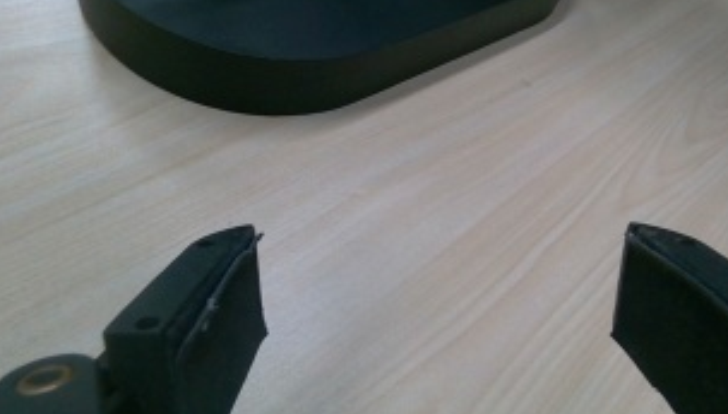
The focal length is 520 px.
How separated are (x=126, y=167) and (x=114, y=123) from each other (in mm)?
20

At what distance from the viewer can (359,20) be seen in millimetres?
266

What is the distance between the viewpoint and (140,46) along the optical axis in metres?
0.197

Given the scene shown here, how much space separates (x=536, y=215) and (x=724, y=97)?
19.5cm

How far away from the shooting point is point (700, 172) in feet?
0.876

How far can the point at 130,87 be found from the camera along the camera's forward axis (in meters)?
0.205

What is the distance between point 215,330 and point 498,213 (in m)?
0.157

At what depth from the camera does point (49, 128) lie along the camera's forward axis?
187 millimetres

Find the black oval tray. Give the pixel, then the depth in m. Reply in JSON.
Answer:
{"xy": [277, 73], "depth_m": 0.198}

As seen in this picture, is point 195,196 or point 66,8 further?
point 66,8

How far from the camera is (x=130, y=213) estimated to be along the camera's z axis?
17.6cm

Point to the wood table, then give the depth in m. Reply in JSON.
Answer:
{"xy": [457, 213], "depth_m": 0.210}

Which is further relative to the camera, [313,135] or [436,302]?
[313,135]

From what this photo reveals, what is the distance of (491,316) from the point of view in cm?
18.6

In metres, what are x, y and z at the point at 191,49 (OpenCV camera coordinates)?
(-0.061, -0.056, 0.190)

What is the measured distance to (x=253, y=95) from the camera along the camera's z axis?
205mm

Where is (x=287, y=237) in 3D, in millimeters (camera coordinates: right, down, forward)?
(-27, 11, 185)

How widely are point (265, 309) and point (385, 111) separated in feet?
0.354

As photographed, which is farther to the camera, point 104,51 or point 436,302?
point 104,51
